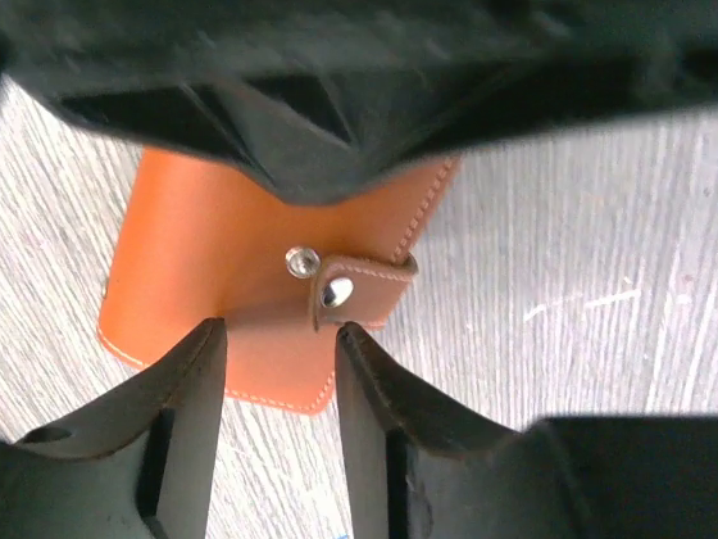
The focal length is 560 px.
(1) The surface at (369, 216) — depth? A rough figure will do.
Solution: From the viewpoint of this photo, the surface at (369, 216) is 139 mm away.
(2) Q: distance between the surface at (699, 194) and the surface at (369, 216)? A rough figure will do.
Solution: Measured point to point, the surface at (699, 194) and the surface at (369, 216) are 108 mm apart.
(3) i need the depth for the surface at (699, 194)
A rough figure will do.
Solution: The estimated depth of the surface at (699, 194) from the camera is 180 mm.
